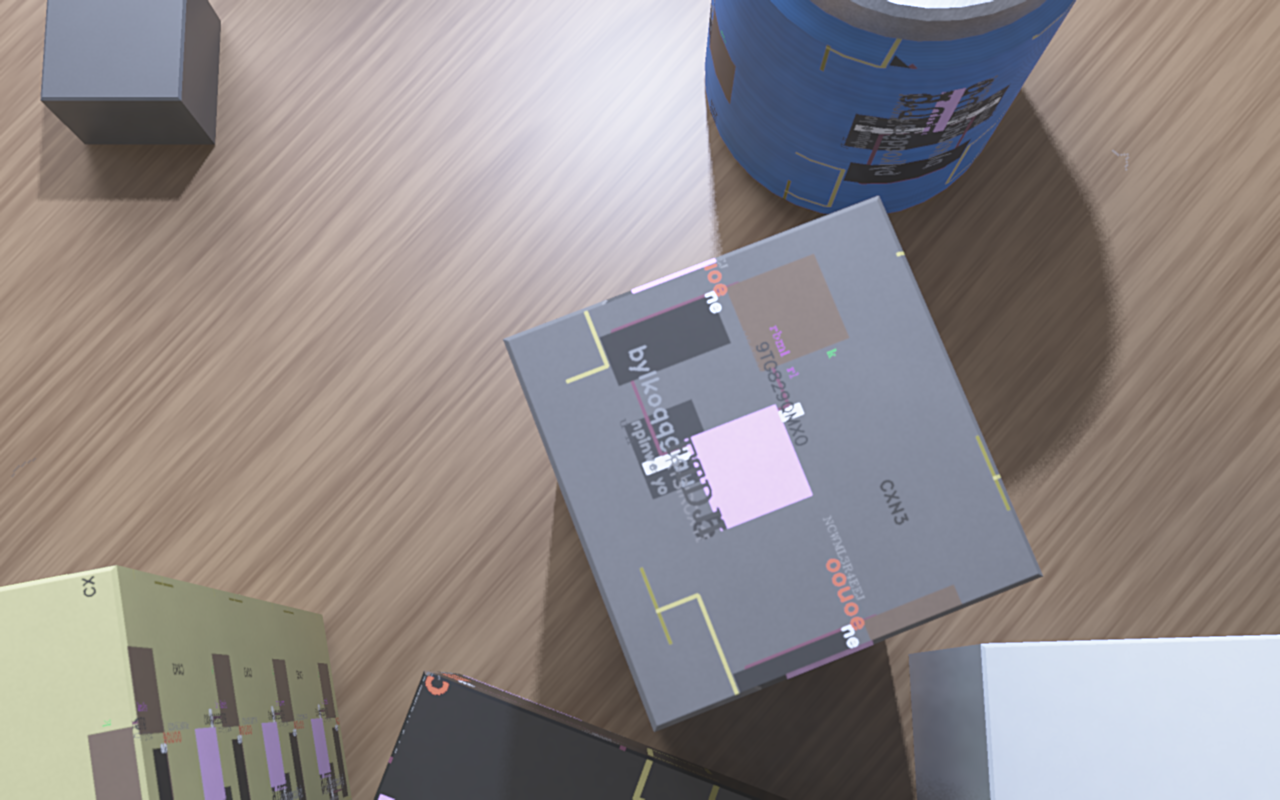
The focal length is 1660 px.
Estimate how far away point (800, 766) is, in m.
0.452
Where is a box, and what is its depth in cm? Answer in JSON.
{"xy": [769, 462], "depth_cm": 27.7}
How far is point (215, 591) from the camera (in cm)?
34.3
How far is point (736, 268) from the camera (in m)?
0.283
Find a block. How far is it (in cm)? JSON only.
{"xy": [133, 70], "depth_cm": 44.7}
